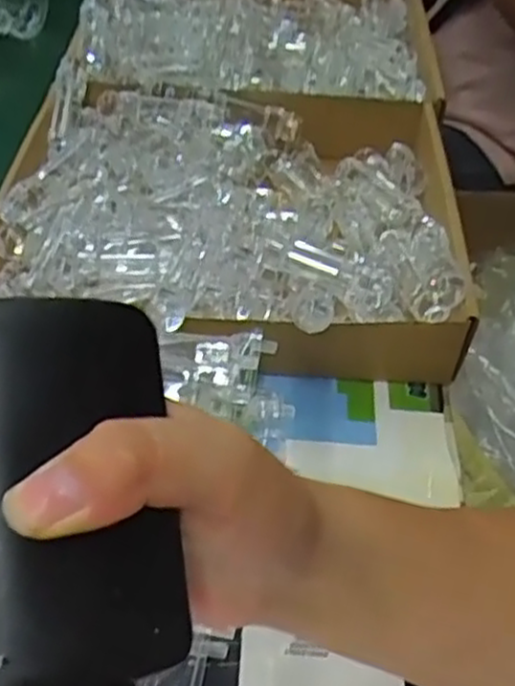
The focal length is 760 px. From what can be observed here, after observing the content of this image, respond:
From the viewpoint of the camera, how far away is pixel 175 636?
17.5 cm

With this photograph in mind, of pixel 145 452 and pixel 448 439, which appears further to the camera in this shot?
pixel 448 439

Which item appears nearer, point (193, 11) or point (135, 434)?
point (135, 434)

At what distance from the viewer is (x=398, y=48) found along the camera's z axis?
2.408 ft

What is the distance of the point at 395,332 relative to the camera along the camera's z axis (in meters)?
0.45

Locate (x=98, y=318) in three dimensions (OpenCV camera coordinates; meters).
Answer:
(-0.038, -0.006, 0.184)

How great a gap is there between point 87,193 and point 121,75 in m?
0.21

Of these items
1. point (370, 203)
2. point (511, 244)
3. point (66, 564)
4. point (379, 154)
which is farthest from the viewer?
point (511, 244)

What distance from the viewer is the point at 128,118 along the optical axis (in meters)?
0.59

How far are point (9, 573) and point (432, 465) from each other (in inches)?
12.43

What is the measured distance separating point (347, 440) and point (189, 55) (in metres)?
0.40

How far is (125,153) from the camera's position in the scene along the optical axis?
0.56 m

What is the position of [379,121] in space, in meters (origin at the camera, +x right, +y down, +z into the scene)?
(0.101, -0.182, 0.654)

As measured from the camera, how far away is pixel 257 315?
47.9cm

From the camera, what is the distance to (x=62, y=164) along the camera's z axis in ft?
1.78

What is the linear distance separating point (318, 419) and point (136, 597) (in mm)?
300

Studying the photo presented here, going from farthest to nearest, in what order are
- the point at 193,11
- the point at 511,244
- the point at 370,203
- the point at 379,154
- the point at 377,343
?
the point at 511,244 → the point at 193,11 → the point at 379,154 → the point at 370,203 → the point at 377,343

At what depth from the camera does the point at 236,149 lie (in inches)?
23.75

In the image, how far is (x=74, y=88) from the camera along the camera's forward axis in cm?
62.4

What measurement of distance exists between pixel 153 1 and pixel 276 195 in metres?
0.29

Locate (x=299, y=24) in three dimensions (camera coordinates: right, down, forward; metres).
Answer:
(0.043, -0.328, 0.830)

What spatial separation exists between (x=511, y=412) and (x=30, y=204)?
1.571 feet

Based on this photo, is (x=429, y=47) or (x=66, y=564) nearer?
(x=66, y=564)
